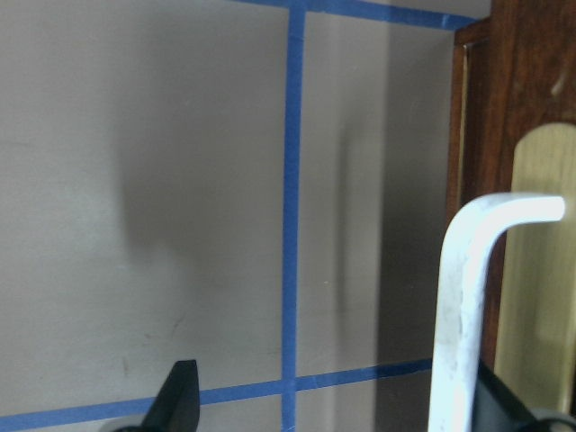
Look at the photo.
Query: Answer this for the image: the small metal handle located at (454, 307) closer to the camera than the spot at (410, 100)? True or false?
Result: true
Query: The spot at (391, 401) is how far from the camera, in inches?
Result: 12.1in
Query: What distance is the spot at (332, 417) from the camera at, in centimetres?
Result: 29.5cm
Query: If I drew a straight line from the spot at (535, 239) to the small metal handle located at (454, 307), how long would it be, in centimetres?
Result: 4.0cm
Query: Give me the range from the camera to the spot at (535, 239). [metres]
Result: 0.141m
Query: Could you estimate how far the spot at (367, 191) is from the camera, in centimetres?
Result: 27.5cm
